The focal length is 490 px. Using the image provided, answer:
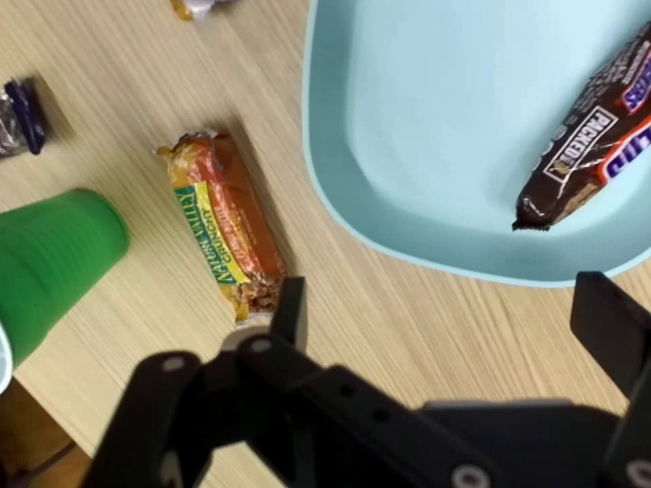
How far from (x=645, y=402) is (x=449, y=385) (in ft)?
0.856

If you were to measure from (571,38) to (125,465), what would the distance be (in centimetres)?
24.0

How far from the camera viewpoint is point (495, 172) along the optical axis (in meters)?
0.256

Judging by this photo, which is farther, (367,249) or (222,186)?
(367,249)

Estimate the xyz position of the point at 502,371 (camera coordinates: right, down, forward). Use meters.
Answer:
(0.114, 0.082, 0.315)

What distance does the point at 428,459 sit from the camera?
71mm

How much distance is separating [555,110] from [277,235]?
173 millimetres

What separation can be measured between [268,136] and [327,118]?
0.148ft

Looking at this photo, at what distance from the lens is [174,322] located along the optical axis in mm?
370

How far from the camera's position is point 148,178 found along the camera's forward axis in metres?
0.320

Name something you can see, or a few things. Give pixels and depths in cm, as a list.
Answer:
- turquoise dish (450, 123): 25.2 cm

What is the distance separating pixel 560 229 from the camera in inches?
10.27

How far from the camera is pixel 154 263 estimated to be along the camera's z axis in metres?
0.350

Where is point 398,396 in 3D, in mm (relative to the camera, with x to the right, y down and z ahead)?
(51, 108, 348)

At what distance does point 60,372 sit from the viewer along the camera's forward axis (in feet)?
1.410

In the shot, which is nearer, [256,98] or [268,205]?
[256,98]

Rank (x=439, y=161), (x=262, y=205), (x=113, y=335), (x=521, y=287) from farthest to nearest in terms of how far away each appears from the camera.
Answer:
(x=113, y=335)
(x=262, y=205)
(x=521, y=287)
(x=439, y=161)

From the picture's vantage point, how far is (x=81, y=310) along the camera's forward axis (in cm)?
39.0
